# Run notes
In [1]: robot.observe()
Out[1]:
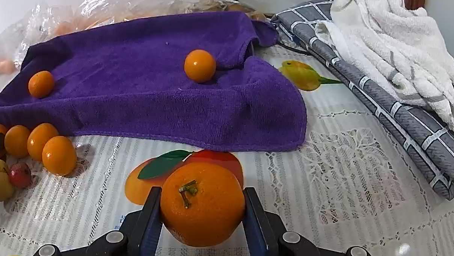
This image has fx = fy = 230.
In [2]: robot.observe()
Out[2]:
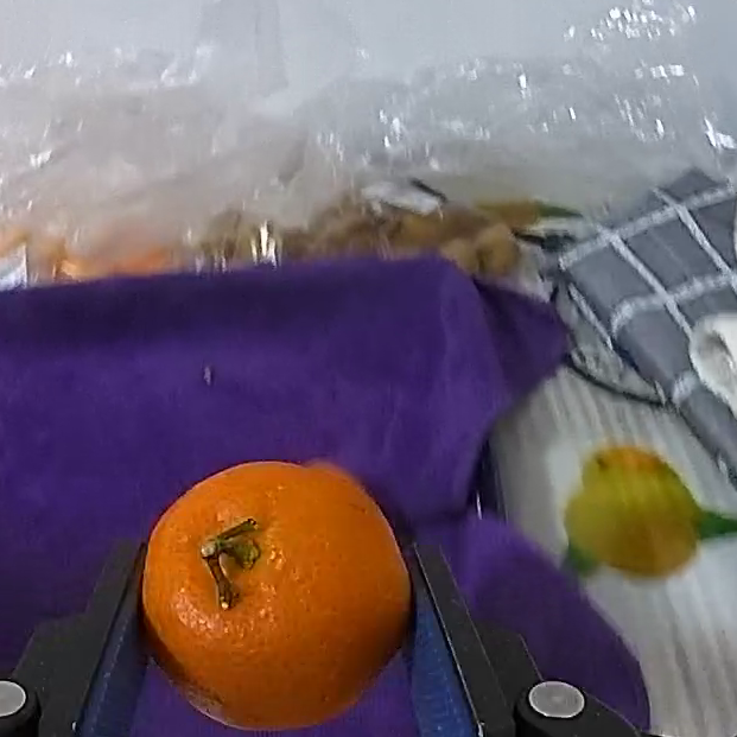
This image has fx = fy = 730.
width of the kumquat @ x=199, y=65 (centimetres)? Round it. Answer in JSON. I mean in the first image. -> {"result_cm": 3}
